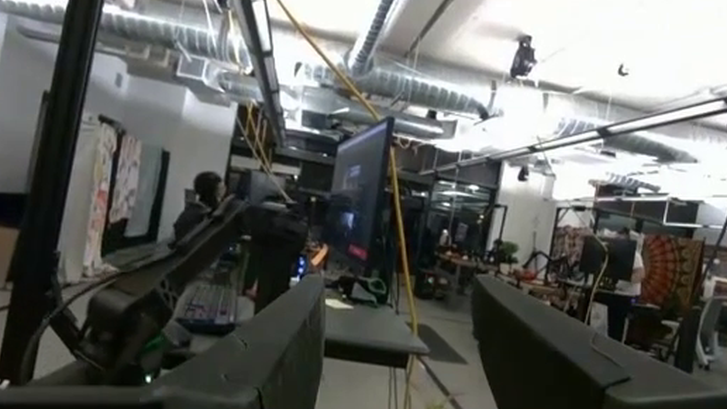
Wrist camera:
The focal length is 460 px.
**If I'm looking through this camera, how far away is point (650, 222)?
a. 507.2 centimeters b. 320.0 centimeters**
a.

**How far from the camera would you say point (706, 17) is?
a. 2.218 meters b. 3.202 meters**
b.

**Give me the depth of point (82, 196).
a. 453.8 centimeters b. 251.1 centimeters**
a.

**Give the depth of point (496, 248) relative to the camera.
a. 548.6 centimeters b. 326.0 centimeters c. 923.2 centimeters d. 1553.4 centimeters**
a.

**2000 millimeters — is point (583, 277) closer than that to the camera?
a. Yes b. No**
b.

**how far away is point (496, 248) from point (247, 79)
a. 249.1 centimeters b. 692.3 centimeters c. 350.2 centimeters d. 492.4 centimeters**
c.

